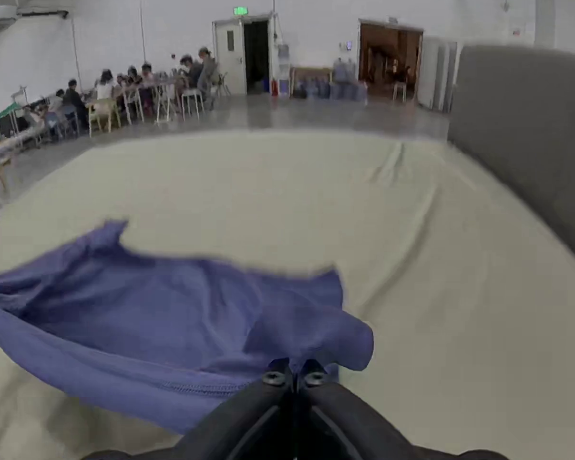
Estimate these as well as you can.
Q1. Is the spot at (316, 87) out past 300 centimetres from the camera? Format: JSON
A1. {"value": true}

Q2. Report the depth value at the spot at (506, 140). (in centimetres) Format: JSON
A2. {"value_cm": 69.5}

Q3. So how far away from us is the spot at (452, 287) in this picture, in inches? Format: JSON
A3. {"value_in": 15.3}

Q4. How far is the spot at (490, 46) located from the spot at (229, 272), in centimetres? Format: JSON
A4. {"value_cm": 115.8}

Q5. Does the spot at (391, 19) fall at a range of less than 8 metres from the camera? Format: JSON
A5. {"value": true}

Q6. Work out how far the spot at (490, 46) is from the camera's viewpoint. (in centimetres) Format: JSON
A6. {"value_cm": 66.2}

